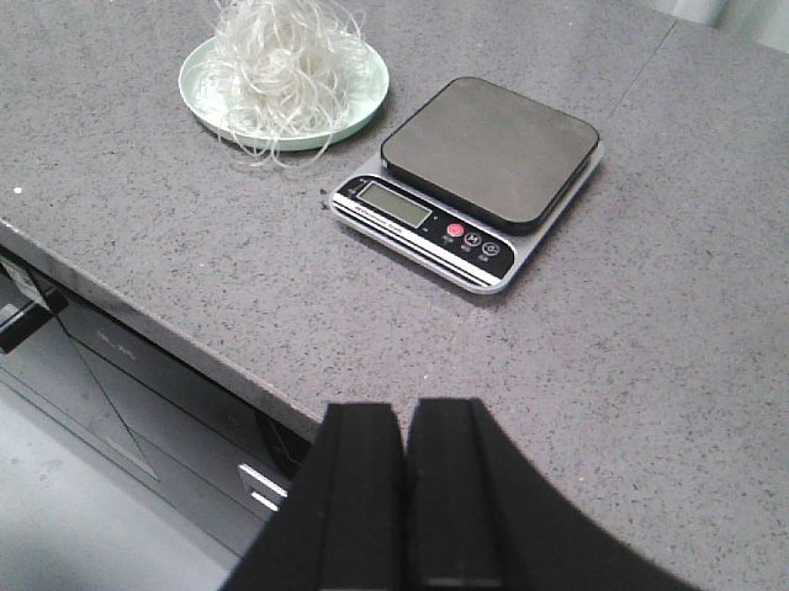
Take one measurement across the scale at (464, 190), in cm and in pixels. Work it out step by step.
Physical span ≈ 14.2 cm
Edge pixels: (402, 126), (547, 233)
Span in pixels = √((547 - 402)² + (233 - 126)²) = 180 px
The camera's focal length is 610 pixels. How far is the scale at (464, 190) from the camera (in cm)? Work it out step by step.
Distance = focal length · physical span / span in pixels = 610 · 14.2 / 180 = 48.1 cm
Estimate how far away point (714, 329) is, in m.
0.418
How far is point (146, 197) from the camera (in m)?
0.465
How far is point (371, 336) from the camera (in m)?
0.396
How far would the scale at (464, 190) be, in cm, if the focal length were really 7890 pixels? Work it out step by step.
Distance = focal length · physical span / span in pixels = 7890 · 14.2 / 180 = 622.4 cm
